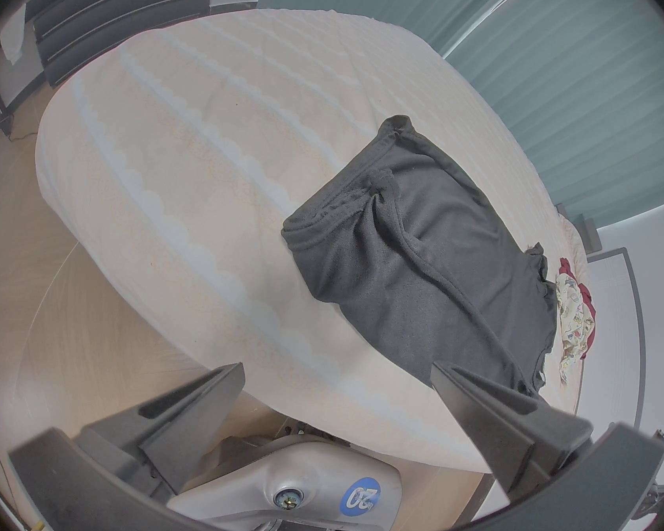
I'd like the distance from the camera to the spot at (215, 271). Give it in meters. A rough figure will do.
0.13
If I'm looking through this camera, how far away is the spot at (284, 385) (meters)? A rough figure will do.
0.13
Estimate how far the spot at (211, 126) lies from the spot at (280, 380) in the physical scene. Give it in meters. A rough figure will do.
0.22
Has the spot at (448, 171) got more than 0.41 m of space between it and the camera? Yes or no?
No.
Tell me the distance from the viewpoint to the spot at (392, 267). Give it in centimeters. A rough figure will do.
17
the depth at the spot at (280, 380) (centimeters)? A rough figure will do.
13
